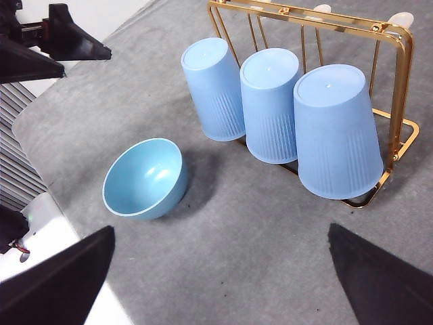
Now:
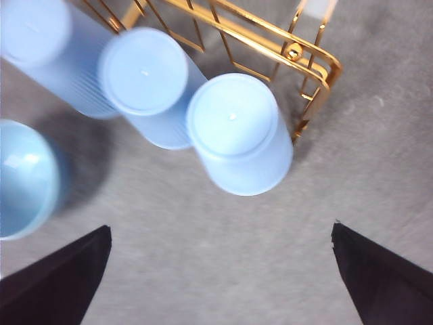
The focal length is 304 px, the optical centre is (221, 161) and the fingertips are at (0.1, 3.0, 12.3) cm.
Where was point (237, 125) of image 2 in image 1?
[331, 91]
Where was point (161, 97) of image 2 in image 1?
[276, 80]
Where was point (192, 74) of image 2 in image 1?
[300, 70]
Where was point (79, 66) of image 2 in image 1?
[225, 81]
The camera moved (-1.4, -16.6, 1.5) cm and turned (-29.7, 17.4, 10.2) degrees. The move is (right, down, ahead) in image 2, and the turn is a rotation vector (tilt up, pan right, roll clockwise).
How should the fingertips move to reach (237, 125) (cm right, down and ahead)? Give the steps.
Match in image 1: (331, 91)
Lens distortion: small
Without the rotation = (331, 91) rotated by (29.7, -17.4, -10.2) degrees = (217, -124)
Parallax in y = -124 - 125 = -249 px
Pixels from centre = -124 - 161 = -285 px
Depth = (focal length * move down - pixels from centre * move ahead) / parallax = (304 * (-16.6) - (-285) * 1.5) / (-249) = (-5046.4 - (-427.5)) / (-249) = -4618.9 / (-249) = 18.5 cm
Right of the camera = (x - centre x) * depth / focal length = (237 - 221) * 18.5 / 304 = 1.0 cm
Down from the camera = (y - centre y) * depth / focal length = (125 - 161) * 18.5 / 304 = -2.2 cm
From the fingertips = (right, down, depth) - fingertips = (1.0, -2.2, 18.5) - (0.1, 3.0, 12.3) = (0.9, -5.2, 6.2) cm
Between the fingers? no
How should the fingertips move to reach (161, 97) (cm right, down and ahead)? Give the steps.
Match in image 1: (276, 80)
Lens distortion: small
Without the rotation = (276, 80) rotated by (29.7, -17.4, -10.2) degrees = (145, -142)
Parallax in y = -142 - 97 = -239 px
Pixels from centre = -142 - 161 = -303 px
Depth = (focal length * move down - pixels from centre * move ahead) / parallax = (304 * (-16.6) - (-303) * 1.5) / (-239) = (-5046.4 - (-454.5)) / (-239) = -4591.9 / (-239) = 19.2 cm
Right of the camera = (x - centre x) * depth / focal length = (161 - 221) * 19.2 / 304 = -3.8 cm
Down from the camera = (y - centre y) * depth / focal length = (97 - 161) * 19.2 / 304 = -4.0 cm
From the fingertips = (right, down, depth) - fingertips = (-3.8, -4.0, 19.2) - (0.1, 3.0, 12.3) = (-3.9, -7.0, 6.9) cm
Between the fingers? no
